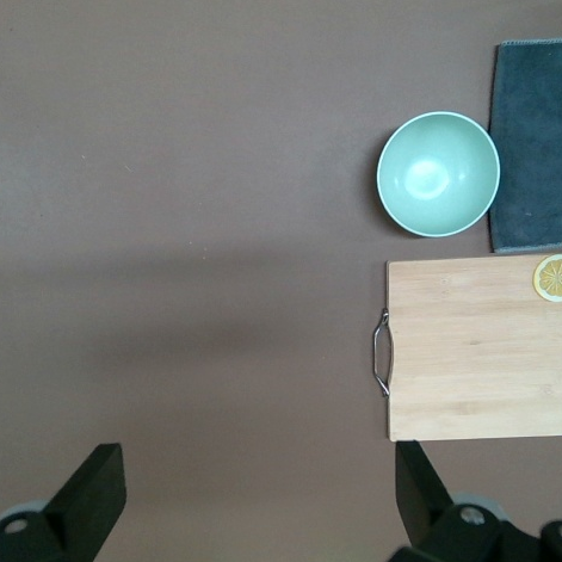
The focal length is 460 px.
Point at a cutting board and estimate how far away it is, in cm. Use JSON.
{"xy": [486, 353], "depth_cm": 57.6}
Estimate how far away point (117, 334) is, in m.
0.591
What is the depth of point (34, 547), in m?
0.095
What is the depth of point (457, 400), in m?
0.587
